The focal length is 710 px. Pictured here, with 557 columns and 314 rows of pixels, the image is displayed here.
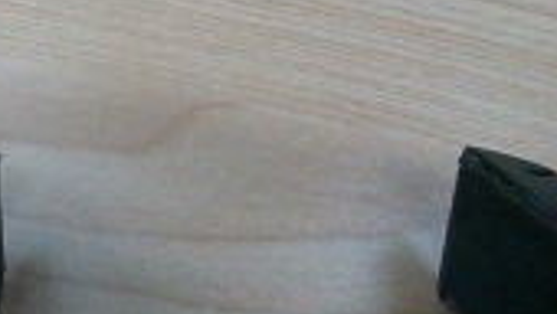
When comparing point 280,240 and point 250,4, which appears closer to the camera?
point 280,240

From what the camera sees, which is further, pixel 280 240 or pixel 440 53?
pixel 440 53

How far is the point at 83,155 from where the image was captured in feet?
0.42

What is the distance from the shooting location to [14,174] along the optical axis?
0.12 metres

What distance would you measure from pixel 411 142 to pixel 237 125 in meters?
0.03

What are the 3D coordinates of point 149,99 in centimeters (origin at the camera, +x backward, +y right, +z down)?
(-13.4, -2.5, -1.1)

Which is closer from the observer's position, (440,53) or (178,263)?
(178,263)

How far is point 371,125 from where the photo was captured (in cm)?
13.9

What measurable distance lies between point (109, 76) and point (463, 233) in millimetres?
71

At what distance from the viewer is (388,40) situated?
0.15 m

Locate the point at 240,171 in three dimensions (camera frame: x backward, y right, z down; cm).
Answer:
(-13.1, -0.7, 0.3)

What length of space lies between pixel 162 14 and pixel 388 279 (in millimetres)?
67

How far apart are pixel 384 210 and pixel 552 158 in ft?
0.11

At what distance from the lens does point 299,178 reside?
0.13 meters

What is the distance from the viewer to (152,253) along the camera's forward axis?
121 mm

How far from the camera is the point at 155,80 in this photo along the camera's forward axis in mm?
136

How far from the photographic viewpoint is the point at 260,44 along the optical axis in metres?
0.14

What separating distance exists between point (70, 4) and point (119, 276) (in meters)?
0.06

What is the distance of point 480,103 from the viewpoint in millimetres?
145

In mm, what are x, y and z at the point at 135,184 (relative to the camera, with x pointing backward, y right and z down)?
(-126, -26, 5)
